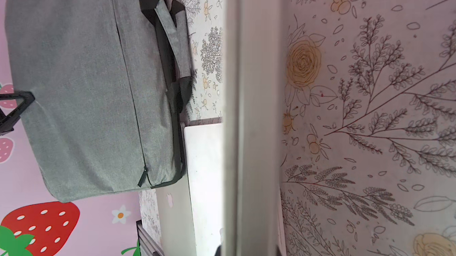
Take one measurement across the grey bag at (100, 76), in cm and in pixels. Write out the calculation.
Actual size ≈ 30.5 cm
Edge pixels: (18, 89), (190, 62)
Size in the image = sqrt((190 - 18)^2 + (89 - 62)^2) = 174 px
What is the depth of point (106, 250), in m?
0.794
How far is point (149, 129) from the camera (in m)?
0.382
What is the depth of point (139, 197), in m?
0.775
